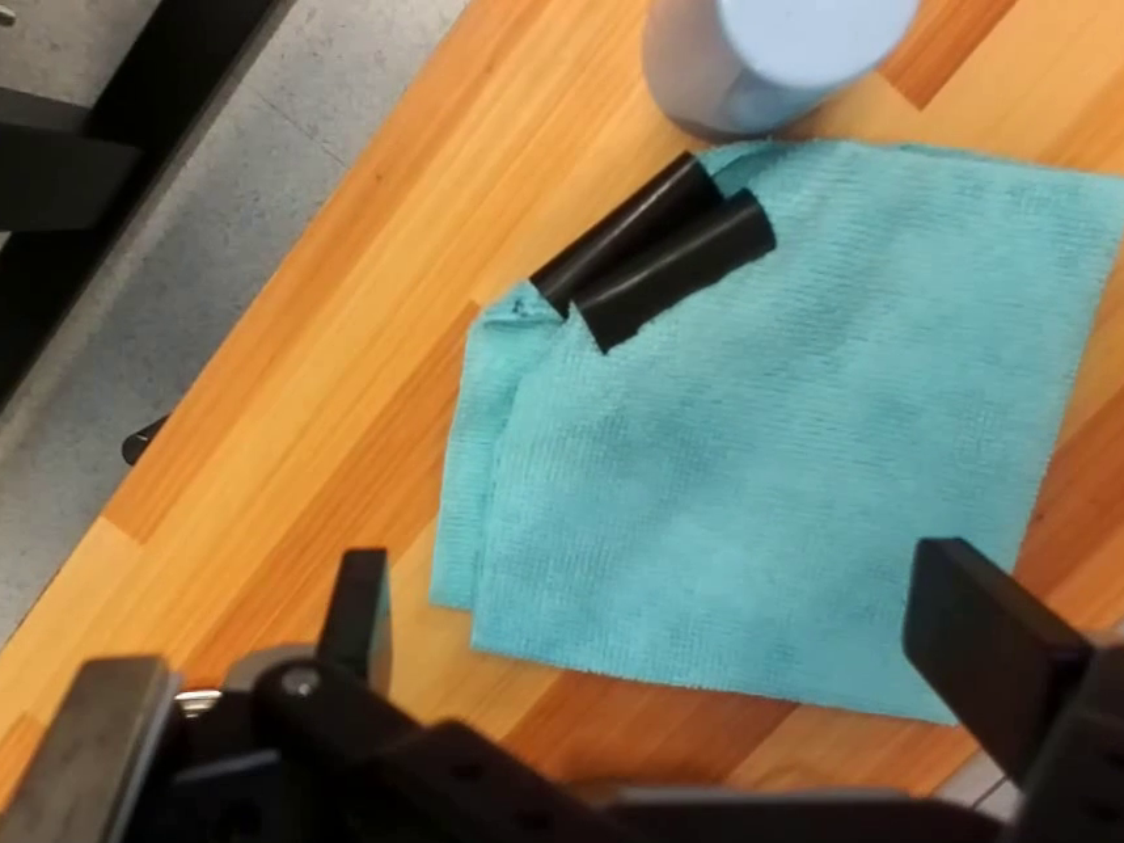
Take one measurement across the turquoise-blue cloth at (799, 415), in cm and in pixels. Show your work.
Physical size ~ 16.3 cm
Edge pixels: (464, 361), (1048, 456)
Size in pixels = sqrt((1048 - 464)**2 + (456 - 361)**2) = 592 px
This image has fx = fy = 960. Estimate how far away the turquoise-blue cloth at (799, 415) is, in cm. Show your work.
Depth = focal length * physical size / size in pixels = 960 * 16.3 / 592 = 26.4 cm
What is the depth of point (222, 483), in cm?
28.9
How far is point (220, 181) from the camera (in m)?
0.841
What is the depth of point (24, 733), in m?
0.315
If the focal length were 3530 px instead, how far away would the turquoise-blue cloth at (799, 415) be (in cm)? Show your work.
Depth = focal length * physical size / size in pixels = 3530 * 16.3 / 592 = 97.2 cm
